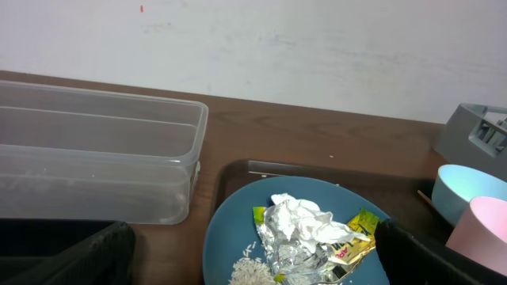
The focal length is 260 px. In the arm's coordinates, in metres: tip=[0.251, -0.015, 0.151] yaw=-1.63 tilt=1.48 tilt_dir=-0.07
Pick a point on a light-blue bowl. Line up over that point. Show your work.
Light-blue bowl: pixel (463, 183)
Spot straight below the gripper: below the picture
Offset right in the picture ≈ 0.340 m
Offset up in the picture ≈ 0.234 m
Picture right, in the arm's axes = (cos(yaw), sin(yaw)) = (cos(-1.63), sin(-1.63)) = (-0.059, -0.998)
Picture up, in the arm's axes = (-sin(yaw), cos(yaw)) = (0.998, -0.059)
Move = offset right * picture right + offset up * picture up = 0.340 * (-0.059, -0.998) + 0.234 * (0.998, -0.059) = (0.213, -0.353) m
Target = tip + move = (0.251, -0.015) + (0.213, -0.353) = (0.464, -0.368) m
Length of the move = sqrt(0.213^2 + (-0.353)^2) = 0.412 m
Lined up to begin with (within 0.02 m)? 0.412 >= 0.02, so no
